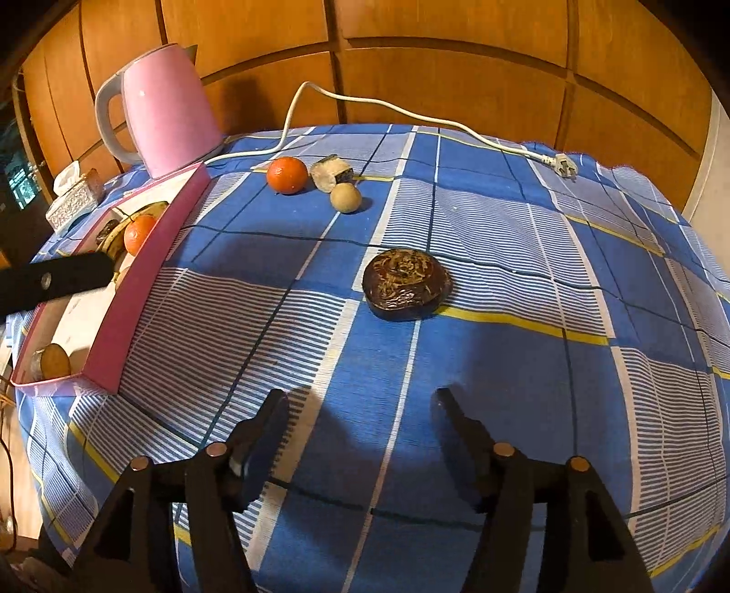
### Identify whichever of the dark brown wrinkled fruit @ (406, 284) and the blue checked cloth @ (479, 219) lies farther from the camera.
blue checked cloth

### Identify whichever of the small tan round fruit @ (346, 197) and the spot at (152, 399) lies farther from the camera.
small tan round fruit @ (346, 197)

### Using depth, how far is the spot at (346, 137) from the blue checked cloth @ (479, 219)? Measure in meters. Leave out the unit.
0.254

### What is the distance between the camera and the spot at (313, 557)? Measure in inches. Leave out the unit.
3.1

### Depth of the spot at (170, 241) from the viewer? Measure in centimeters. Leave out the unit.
20.4

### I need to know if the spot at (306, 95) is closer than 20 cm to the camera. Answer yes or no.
no

